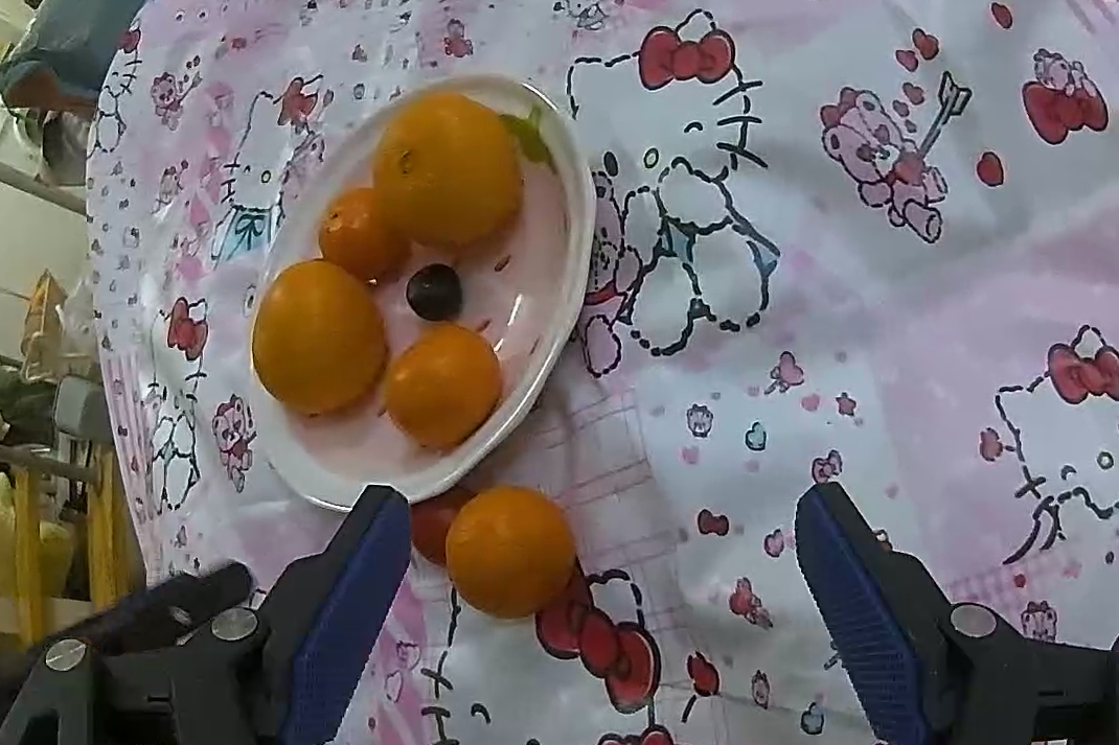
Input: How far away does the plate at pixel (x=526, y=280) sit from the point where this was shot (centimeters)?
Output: Maybe 24.9 cm.
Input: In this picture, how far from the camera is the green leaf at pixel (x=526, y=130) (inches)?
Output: It's 10.1 in away.
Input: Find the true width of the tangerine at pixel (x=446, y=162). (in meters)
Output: Roughly 0.058 m.
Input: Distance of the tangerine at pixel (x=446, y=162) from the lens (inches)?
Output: Depth: 9.0 in.
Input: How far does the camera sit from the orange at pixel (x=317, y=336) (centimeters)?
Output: 24.0 cm from the camera.
